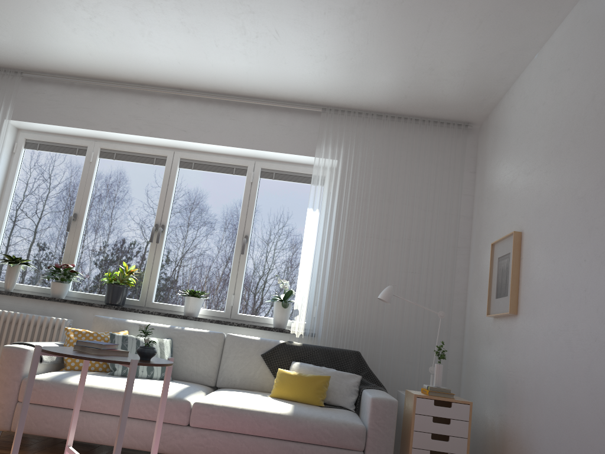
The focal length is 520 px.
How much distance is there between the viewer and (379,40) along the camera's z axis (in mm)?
3544

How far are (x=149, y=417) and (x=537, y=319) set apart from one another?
2311mm

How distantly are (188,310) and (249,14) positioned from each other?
2.36 metres

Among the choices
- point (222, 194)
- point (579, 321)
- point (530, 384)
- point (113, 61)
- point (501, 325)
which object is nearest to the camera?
point (579, 321)

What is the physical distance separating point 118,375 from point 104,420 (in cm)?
43

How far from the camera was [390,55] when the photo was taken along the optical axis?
3.70m

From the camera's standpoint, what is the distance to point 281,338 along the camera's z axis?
4306 mm

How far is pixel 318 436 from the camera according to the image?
121 inches

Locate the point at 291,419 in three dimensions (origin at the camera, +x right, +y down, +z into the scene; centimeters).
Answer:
(-6, 108, 310)

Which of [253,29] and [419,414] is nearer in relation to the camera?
[419,414]

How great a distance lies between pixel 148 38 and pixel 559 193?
3035 mm

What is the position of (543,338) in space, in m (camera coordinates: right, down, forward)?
(1.30, 0.55, 2.82)

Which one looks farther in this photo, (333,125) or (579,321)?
(333,125)

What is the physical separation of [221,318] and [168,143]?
1.66m

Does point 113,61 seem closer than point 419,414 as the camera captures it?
No

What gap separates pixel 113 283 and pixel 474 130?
11.1 ft

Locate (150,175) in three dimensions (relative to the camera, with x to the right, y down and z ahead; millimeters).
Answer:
(-1408, -560, 4868)

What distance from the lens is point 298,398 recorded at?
3.42 meters

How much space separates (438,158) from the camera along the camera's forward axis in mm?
4511

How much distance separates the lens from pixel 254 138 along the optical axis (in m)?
4.65

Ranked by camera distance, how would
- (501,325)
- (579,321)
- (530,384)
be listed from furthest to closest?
(501,325)
(530,384)
(579,321)

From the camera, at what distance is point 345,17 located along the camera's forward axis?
132 inches

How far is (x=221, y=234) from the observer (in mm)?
4748
